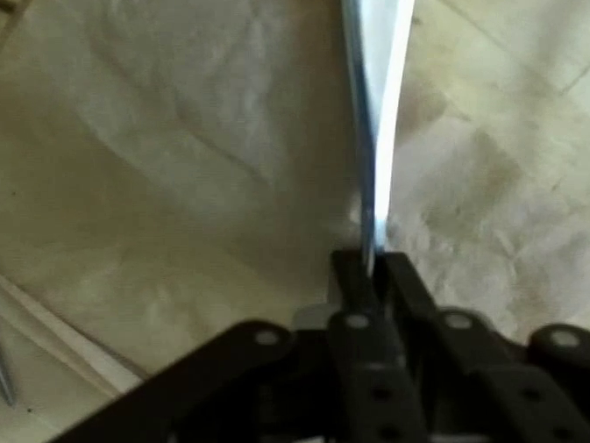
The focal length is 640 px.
Operator: Need to know if the spot at pixel 479,89 is further from the camera than the spot at pixel 136,434.
Robot: Yes
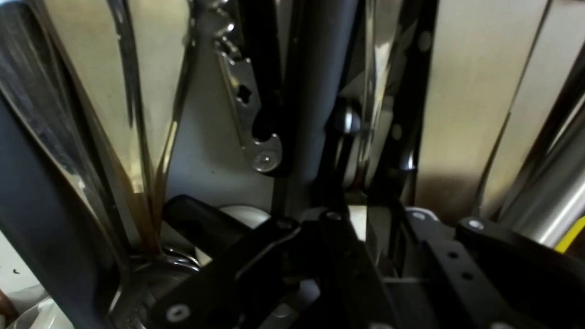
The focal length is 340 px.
Operator: Need to know if the spot at pixel 477,21 is further from the camera than the spot at pixel 201,169.
Robot: No
